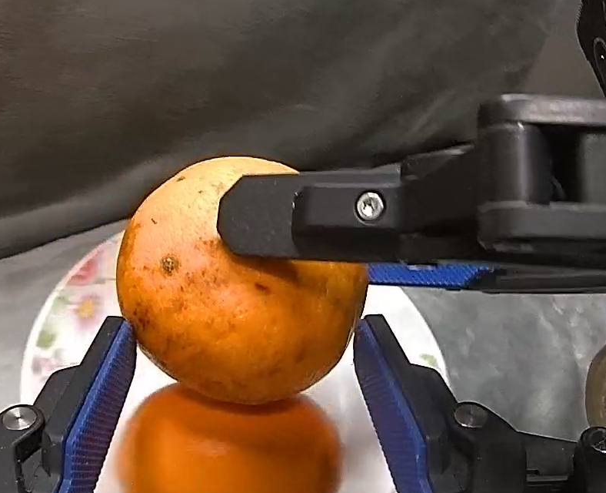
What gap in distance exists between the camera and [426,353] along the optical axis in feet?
0.702

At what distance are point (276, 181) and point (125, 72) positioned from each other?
118mm

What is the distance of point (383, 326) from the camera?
4.58 inches

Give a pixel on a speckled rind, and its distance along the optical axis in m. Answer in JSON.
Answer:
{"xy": [241, 280], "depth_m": 0.111}

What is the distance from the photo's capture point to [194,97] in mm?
217

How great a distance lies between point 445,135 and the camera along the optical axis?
0.376 meters

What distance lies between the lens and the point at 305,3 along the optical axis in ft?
0.685

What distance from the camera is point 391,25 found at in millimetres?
252

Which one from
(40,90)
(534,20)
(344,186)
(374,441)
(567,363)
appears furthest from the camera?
(534,20)

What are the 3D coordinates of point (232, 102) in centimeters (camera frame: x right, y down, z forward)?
(-3.6, -7.5, 23.5)

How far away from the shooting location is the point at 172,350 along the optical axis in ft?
0.372

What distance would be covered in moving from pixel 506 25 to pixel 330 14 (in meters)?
0.175

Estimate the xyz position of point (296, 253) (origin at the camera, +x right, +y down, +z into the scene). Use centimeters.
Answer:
(-0.1, 0.2, 10.1)

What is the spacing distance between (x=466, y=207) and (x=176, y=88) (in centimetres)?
17.7

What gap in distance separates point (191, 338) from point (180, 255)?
0.068 ft

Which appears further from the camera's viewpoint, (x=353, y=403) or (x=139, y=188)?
(x=139, y=188)

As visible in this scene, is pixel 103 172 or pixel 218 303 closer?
pixel 218 303

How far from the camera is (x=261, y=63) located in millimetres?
224
